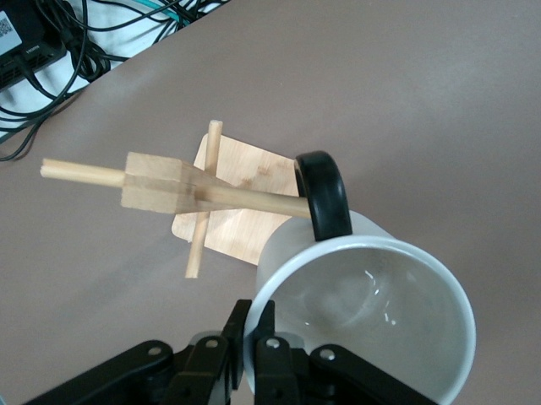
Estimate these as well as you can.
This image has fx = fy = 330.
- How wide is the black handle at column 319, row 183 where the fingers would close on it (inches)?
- roughly 0.6 inches
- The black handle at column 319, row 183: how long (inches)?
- Around 1.6 inches long.
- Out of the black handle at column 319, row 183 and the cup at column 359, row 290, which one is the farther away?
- The cup, by depth.
